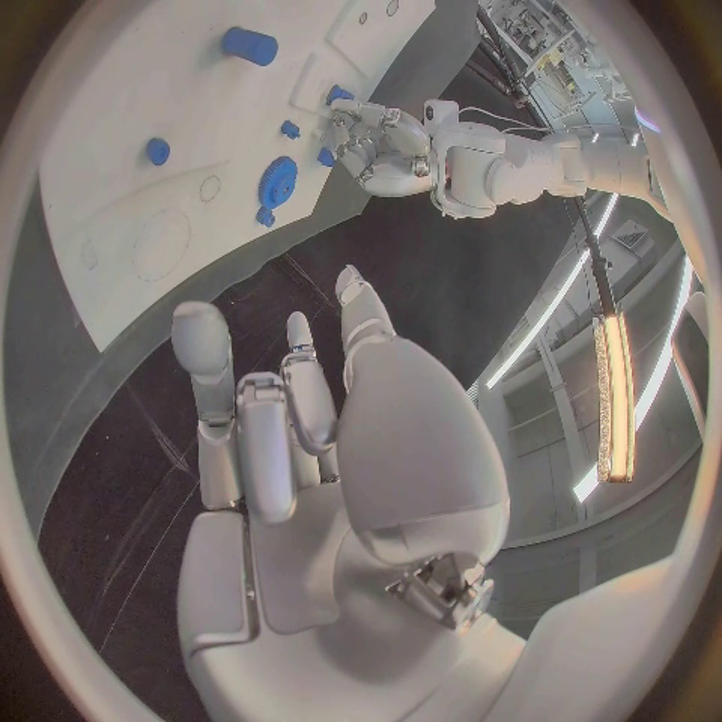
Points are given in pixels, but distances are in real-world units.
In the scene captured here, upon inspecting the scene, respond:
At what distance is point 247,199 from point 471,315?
118.6 cm

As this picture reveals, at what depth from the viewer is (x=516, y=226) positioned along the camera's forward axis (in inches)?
32.53

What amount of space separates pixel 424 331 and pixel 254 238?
1.025m

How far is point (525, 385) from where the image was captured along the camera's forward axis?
2.076 meters

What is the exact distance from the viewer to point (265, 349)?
2.469 feet

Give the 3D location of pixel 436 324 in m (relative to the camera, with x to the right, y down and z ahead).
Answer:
(0.477, -0.170, 1.103)

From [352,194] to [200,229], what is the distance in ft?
1.536

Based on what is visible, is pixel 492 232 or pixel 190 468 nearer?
pixel 190 468

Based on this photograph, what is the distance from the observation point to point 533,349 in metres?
2.091

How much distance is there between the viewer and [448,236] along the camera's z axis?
36.53 inches

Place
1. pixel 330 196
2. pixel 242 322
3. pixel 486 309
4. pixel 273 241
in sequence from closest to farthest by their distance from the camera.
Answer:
pixel 273 241 → pixel 330 196 → pixel 242 322 → pixel 486 309

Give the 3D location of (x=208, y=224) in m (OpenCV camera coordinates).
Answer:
(-0.157, -0.118, 0.167)

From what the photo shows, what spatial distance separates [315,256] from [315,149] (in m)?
0.812

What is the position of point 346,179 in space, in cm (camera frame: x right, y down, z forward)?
(-1.7, -34.0, 40.3)

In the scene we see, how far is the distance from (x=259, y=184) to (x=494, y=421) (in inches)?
100.60

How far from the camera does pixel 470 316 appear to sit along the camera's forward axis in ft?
3.482

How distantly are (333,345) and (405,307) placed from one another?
1.480ft

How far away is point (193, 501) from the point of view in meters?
0.492

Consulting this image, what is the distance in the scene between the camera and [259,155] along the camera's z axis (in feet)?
0.534

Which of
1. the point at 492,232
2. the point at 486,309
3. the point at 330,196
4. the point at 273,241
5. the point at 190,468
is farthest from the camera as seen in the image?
the point at 486,309

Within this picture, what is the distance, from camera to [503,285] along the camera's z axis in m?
0.965

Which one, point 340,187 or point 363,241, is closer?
point 340,187
